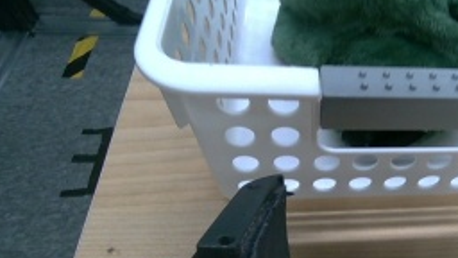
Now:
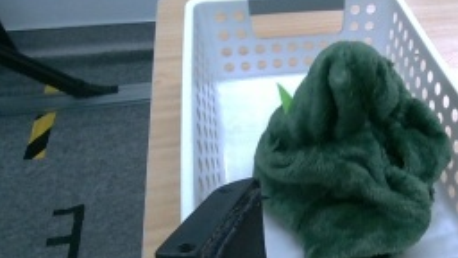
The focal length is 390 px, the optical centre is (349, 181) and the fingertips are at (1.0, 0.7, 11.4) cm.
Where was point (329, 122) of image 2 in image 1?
out of view
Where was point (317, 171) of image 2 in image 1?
out of view
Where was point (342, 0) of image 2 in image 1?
out of view
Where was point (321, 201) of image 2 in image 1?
[357, 37]
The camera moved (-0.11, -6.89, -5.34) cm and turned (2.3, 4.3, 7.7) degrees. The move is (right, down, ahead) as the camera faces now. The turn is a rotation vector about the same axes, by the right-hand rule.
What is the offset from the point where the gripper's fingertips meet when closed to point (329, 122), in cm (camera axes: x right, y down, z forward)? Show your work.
Match in image 1: out of view, so can't triangulate
Depth by eye ~ 21.3 cm
Right of the camera = (x - centre x) * depth / focal length = (329 - 349) * 21.3 / 390 = -1.1 cm
Down from the camera = (y - centre y) * depth / focal length = (122 - 181) * 21.3 / 390 = -3.2 cm
From the fingertips = (right, down, depth) - fingertips = (-1.1, -3.2, 21.3) - (1.0, 0.7, 11.4) = (-2.1, -3.9, 9.9) cm
Between the fingers? no
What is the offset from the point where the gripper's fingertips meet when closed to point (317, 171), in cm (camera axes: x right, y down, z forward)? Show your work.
Match in image 1: out of view, so can't triangulate
Depth by eye ~ 20.9 cm
Right of the camera = (x - centre x) * depth / focal length = (317 - 349) * 20.9 / 390 = -1.7 cm
Down from the camera = (y - centre y) * depth / focal length = (171 - 181) * 20.9 / 390 = -0.5 cm
From the fingertips = (right, down, depth) - fingertips = (-1.7, -0.5, 20.9) - (1.0, 0.7, 11.4) = (-2.7, -1.2, 9.5) cm
Between the fingers? no
